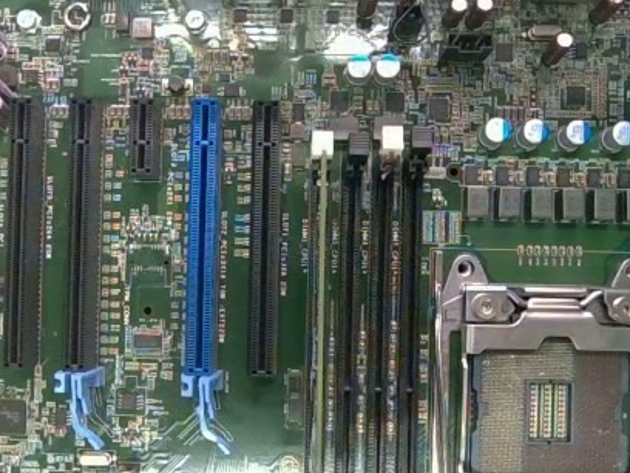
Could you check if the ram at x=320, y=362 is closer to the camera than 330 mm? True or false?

True.

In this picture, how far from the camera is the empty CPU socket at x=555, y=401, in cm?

Approximately 20.0 cm.

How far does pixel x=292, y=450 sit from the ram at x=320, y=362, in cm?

Approximately 3.2 cm.

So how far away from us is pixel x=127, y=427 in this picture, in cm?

Approximately 20.0 cm.

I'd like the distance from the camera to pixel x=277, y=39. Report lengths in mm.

Approximately 212 mm.

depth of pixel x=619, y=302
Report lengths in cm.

Approximately 20.0 cm.

